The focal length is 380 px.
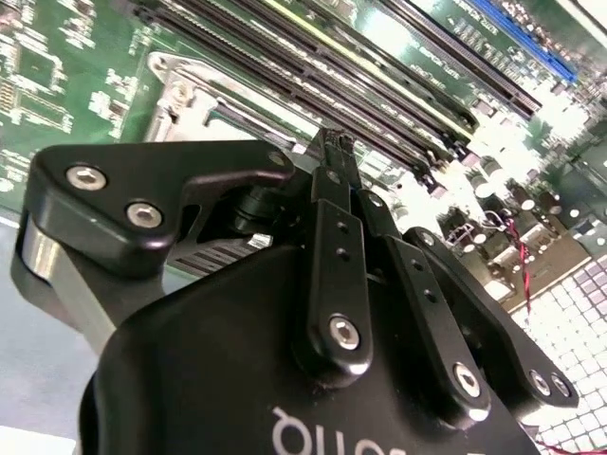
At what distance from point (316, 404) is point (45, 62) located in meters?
0.176

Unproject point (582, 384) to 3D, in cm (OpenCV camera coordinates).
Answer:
(12.0, 6.7, 15.8)

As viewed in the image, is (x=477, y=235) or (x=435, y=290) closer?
(x=435, y=290)

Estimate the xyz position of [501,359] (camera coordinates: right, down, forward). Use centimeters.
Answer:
(5.2, 3.5, 9.6)

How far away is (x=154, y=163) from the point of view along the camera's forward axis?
8.8 centimetres

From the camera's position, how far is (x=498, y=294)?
8.07 inches

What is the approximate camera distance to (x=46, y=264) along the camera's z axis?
0.251 feet

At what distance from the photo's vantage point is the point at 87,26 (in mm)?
149

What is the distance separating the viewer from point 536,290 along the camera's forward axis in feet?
0.639

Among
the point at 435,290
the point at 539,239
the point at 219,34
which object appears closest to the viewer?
the point at 435,290

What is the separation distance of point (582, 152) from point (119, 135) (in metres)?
0.225

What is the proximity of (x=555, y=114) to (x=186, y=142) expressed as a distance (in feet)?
0.543

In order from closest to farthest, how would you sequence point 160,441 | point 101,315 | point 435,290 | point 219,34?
point 160,441 → point 101,315 → point 435,290 → point 219,34

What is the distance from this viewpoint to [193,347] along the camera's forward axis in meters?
0.060

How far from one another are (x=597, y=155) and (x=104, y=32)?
0.740 ft

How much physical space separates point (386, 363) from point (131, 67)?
0.155m

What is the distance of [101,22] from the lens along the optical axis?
148 millimetres

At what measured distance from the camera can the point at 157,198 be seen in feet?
0.261

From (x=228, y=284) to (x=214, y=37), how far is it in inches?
4.54

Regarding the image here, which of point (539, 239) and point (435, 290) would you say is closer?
point (435, 290)

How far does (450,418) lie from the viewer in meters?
0.070

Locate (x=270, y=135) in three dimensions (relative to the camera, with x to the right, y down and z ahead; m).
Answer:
(-0.014, -0.042, 0.174)
